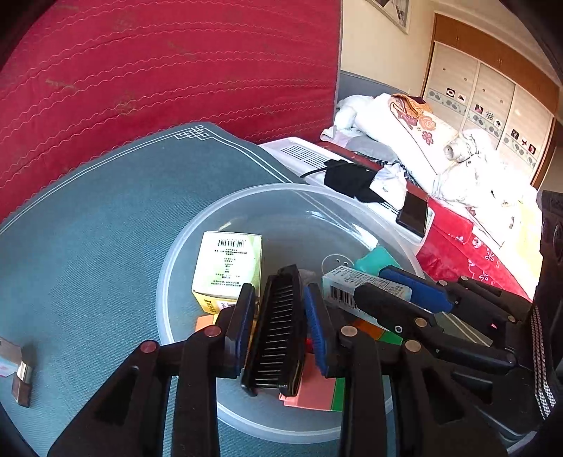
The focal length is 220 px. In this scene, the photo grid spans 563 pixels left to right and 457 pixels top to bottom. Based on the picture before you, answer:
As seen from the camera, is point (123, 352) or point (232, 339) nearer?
point (232, 339)

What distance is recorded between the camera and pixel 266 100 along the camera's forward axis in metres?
0.634

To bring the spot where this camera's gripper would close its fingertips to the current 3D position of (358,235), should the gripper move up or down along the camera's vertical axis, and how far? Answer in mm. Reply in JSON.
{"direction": "up", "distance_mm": 34}

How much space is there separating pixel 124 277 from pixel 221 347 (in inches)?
6.27

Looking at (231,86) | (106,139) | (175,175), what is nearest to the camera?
(175,175)

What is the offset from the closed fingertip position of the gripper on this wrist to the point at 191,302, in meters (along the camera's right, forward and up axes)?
(-0.063, 0.014, -0.014)

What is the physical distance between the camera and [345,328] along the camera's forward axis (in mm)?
78

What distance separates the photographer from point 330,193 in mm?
218

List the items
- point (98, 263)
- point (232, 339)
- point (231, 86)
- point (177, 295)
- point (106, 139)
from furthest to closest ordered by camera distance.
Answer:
point (231, 86), point (106, 139), point (98, 263), point (177, 295), point (232, 339)

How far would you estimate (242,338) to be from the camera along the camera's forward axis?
0.077 m

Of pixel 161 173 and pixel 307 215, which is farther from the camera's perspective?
pixel 161 173

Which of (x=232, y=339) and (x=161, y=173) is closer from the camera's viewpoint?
(x=232, y=339)

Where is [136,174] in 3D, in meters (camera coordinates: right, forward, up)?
(-0.222, 0.277, 0.096)

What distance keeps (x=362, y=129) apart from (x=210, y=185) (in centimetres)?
94.0

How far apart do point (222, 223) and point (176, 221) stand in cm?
7.2

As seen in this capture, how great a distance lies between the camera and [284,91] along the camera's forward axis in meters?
0.666

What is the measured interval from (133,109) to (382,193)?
2.048 feet

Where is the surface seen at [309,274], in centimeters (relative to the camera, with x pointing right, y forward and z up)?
(2.7, 18.3, -3.4)

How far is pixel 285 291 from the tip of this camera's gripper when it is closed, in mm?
14

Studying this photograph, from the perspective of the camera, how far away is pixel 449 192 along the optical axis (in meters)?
0.754

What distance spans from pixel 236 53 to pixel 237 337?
69.3 centimetres

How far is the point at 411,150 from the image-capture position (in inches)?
32.56

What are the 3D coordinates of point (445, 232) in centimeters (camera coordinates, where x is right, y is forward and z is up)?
(81.6, 81.7, 1.5)

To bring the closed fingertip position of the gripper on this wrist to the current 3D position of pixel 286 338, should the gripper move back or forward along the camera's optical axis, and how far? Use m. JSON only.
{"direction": "back", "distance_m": 0.018}

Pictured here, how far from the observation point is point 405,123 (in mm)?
839

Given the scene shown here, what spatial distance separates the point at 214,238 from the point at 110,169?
304 millimetres

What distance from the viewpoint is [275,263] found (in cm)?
19.5
